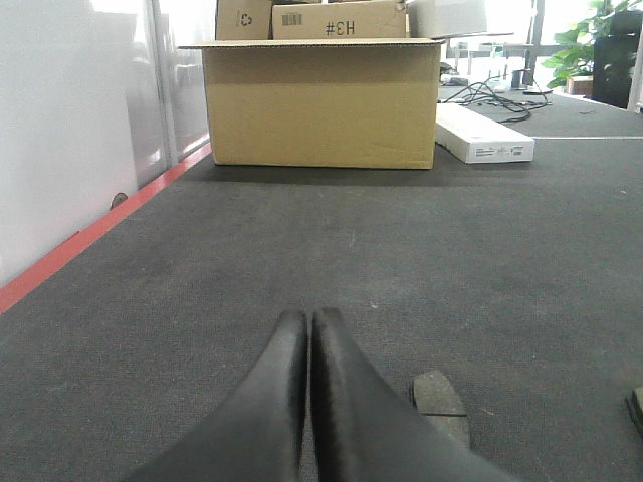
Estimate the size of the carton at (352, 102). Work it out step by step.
Physical span ≈ 44.2 cm
Edge pixels: (206, 100), (436, 104)
Apparent span = √((436 − 206)² + (104 − 100)²) = 230 px
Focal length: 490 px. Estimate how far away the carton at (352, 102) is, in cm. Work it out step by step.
Depth = focal length × physical span / apparent span = 490 × 44.2 / 230 = 94.2 cm
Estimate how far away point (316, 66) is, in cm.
92.3
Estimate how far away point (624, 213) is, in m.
0.73
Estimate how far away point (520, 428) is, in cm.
33.7
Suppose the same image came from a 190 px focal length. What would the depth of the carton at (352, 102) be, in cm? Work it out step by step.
Depth = focal length × physical span / apparent span = 190 × 44.2 / 230 = 36.5 cm
